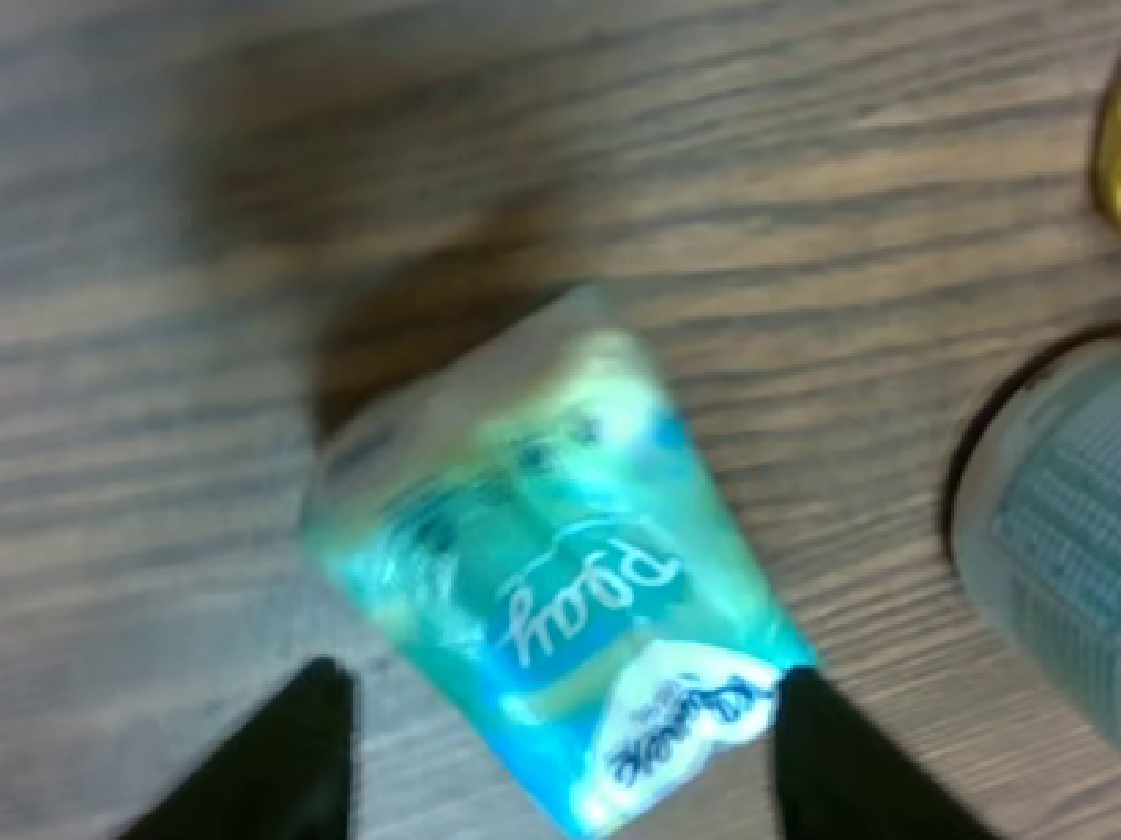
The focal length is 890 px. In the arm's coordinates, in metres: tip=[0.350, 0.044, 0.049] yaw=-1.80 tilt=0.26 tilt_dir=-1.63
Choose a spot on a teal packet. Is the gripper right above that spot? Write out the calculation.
Teal packet: at (520, 523)
Spot straight below the gripper: (549, 600)
Offset right in the image ≈ -0.002 m
Offset up in the image ≈ 0.010 m
Image right, in the arm's axes = (cos(yaw), sin(yaw)) = (cos(-1.80), sin(-1.80)) = (-0.227, -0.974)
Image up, in the arm's axes = (-sin(yaw), cos(yaw)) = (0.974, -0.227)
Move = offset right × image right + offset up × image up = -0.002 × (-0.227, -0.974) + 0.010 × (0.974, -0.227) = (0.010, 0.000) m
Target = tip + move = (0.350, 0.044) + (0.010, 0.000) = (0.360, 0.044) m
Length of the move = √(0.010² + 0.000²) = 0.010 m
Lined up (within 0.02 m)? 0.010 < 0.02, so yes
